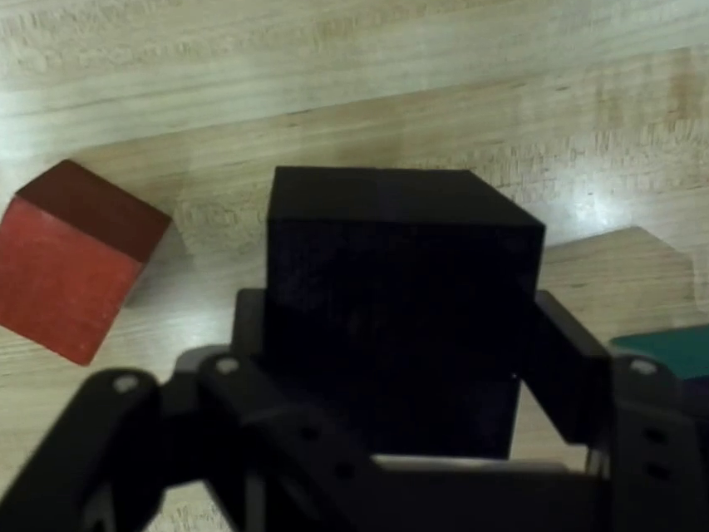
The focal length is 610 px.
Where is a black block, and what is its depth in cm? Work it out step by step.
Position in the image: (406, 272)
Endpoints: (266, 302), (512, 316)
Apparent span = √((512 - 266)² + (316 - 302)²) = 246 px
Physical span ≈ 5.9 cm
Depth = focal length · physical span / apparent span = 610 · 5.9 / 246 = 14.6 cm
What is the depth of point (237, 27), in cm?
22.8
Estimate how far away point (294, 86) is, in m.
0.235
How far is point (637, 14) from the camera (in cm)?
22.0
